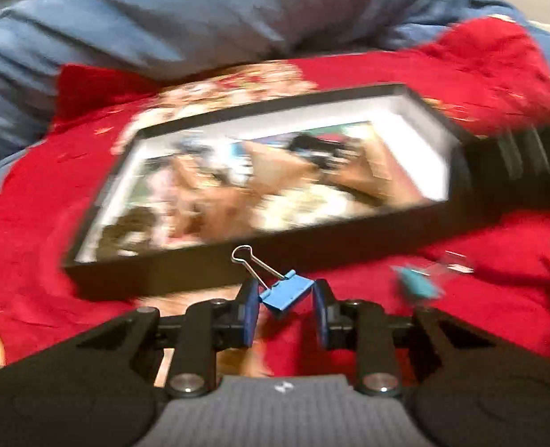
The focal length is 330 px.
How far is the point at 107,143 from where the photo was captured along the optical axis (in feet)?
1.42

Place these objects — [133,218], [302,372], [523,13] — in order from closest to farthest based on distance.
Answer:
[302,372], [133,218], [523,13]

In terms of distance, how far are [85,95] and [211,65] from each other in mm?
257

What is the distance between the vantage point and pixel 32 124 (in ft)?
1.77

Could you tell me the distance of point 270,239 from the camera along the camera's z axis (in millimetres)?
189

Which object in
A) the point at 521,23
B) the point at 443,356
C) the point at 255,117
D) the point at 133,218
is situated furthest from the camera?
the point at 521,23

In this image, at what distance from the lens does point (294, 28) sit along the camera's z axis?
1.899 ft

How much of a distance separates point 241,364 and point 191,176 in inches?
5.71

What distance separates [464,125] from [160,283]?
13.62 inches

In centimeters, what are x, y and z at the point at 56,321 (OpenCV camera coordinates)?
(-16.3, 7.4, 20.0)

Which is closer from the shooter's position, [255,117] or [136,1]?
[255,117]

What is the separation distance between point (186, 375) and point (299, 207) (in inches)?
7.17

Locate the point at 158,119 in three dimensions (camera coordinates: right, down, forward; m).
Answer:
(-0.181, -0.158, 0.472)

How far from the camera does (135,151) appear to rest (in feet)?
1.16

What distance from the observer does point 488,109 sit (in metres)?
0.35

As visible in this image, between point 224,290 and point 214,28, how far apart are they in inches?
19.92

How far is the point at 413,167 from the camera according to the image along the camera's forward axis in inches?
10.74

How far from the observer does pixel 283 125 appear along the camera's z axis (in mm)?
358

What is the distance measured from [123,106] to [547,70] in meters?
0.79

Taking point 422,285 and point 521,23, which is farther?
point 521,23

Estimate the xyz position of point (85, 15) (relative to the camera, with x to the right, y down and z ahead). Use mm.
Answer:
(-363, -384, 456)

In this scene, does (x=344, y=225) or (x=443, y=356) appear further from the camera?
(x=344, y=225)

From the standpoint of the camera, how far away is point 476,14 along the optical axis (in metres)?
0.55
